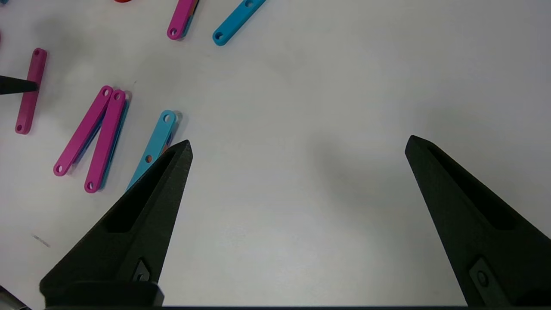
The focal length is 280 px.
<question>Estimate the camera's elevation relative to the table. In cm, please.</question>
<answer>27.0</answer>
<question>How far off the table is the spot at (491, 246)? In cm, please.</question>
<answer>18.0</answer>
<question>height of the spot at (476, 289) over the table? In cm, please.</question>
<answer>17.2</answer>
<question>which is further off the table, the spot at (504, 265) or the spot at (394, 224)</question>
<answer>spot at (504, 265)</answer>
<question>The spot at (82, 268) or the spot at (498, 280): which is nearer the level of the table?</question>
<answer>spot at (498, 280)</answer>
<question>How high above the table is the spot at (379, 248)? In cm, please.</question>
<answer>0.0</answer>
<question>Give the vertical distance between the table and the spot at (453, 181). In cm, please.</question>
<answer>16.4</answer>
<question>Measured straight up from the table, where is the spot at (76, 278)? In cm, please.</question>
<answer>21.5</answer>
